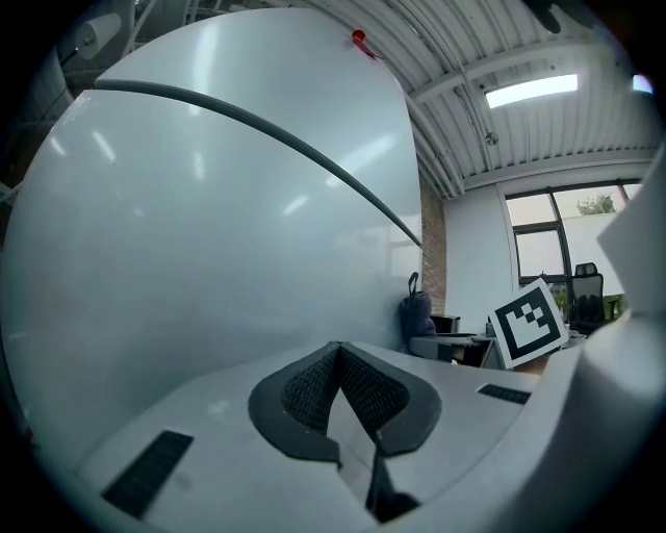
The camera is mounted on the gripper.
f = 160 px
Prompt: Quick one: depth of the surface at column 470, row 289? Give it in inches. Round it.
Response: I'd estimate 79 in.

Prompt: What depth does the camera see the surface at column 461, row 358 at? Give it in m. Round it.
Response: 0.14 m.

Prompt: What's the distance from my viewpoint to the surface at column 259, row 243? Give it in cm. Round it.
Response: The surface at column 259, row 243 sits about 9 cm away.

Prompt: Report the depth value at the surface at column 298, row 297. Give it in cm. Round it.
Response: It's about 11 cm away.

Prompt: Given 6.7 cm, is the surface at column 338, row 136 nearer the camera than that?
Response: No

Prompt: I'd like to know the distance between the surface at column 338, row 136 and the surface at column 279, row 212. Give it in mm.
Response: Roughly 121 mm in a straight line.

